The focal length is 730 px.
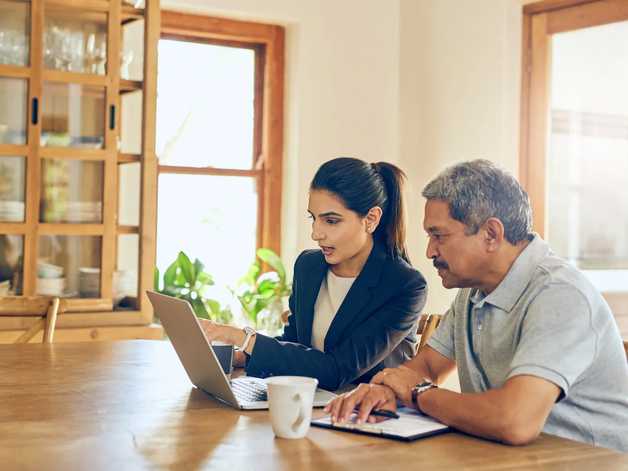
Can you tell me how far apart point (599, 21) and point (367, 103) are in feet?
4.43

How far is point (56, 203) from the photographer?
10.1 ft

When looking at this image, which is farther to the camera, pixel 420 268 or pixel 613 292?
pixel 420 268

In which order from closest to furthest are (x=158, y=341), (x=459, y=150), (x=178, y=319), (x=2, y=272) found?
1. (x=178, y=319)
2. (x=158, y=341)
3. (x=2, y=272)
4. (x=459, y=150)

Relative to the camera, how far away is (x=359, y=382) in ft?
6.04

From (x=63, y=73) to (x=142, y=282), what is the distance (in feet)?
3.11

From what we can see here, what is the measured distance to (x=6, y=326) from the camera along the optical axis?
291 centimetres

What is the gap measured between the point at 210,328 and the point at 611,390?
2.75ft

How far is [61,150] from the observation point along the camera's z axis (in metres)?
3.08

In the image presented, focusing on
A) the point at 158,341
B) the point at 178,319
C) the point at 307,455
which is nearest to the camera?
the point at 307,455

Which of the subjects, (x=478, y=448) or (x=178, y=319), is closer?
(x=478, y=448)

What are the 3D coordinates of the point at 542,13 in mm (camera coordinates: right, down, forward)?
(1098, -1065, 3493)

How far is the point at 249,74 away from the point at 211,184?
2.18 ft

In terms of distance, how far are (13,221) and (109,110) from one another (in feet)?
2.03

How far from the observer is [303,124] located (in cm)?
400

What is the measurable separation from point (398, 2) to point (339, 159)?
2.53m

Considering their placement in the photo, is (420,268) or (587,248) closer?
(587,248)

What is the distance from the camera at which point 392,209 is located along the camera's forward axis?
2094mm

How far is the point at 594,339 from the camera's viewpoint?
1.28 metres

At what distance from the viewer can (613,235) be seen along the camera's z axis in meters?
3.30

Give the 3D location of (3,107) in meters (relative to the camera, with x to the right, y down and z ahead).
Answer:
(-1.27, -0.52, 2.97)

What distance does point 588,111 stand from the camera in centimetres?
335

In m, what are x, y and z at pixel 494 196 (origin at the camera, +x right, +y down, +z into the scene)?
(0.36, -0.08, 1.45)
